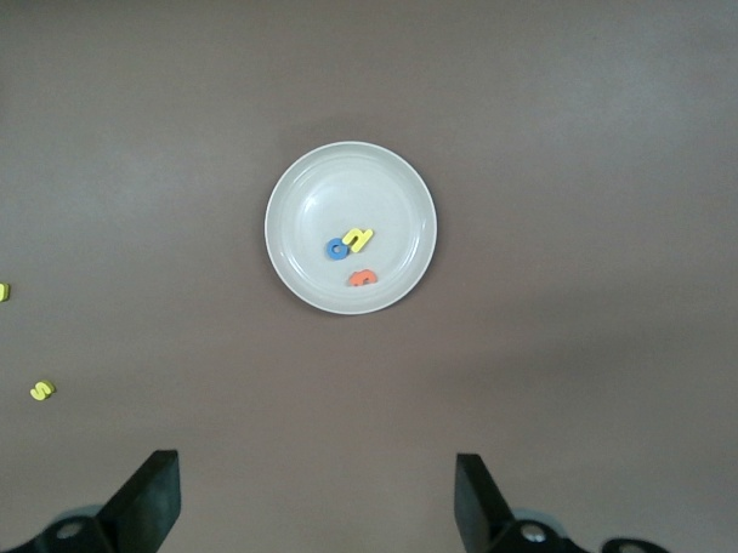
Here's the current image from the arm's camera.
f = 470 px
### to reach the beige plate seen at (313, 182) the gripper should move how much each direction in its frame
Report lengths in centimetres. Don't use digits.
Left: three centimetres, up: fourteen centimetres, forward: forty-one centimetres.

